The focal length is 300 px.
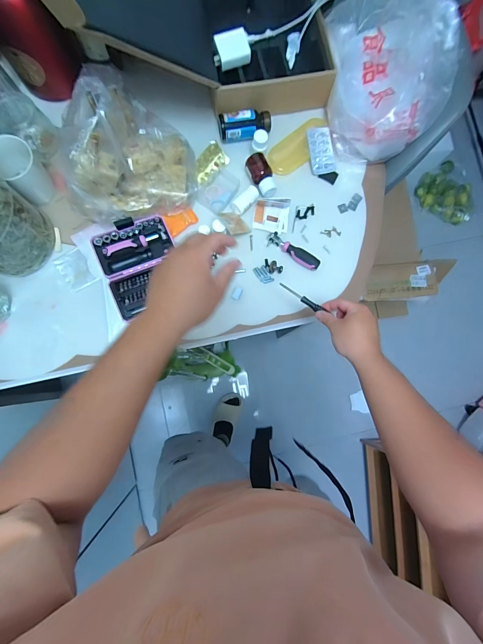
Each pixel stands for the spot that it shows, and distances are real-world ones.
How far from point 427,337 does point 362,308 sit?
1323mm

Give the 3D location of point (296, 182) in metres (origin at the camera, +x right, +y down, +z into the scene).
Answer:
(0.125, -0.305, 0.695)

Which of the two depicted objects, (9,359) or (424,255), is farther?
(424,255)

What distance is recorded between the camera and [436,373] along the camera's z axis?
1.46 metres

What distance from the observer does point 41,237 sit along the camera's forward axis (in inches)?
23.94

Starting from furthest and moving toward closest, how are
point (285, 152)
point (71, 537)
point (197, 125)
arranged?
point (197, 125), point (285, 152), point (71, 537)

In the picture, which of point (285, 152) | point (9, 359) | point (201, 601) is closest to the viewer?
point (201, 601)

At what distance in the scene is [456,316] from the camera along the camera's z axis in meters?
1.50

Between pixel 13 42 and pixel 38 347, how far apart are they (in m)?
0.54

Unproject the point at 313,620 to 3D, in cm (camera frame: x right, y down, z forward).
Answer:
(4.4, 18.3, 16.8)

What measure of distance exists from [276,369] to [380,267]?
0.63 meters

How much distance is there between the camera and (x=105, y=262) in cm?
61.9

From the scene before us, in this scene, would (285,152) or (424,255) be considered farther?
(424,255)

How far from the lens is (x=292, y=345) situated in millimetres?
1347

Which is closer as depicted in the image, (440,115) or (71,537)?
(71,537)

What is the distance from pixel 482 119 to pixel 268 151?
4.732ft

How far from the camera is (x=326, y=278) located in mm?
664

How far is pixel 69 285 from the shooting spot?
2.047ft

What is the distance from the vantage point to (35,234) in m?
0.59

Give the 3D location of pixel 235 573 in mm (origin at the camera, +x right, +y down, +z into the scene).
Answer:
(-4, 173, 194)

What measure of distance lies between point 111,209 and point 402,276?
1.08m

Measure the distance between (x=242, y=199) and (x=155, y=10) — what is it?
35.4 centimetres

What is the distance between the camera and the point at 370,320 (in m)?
0.44
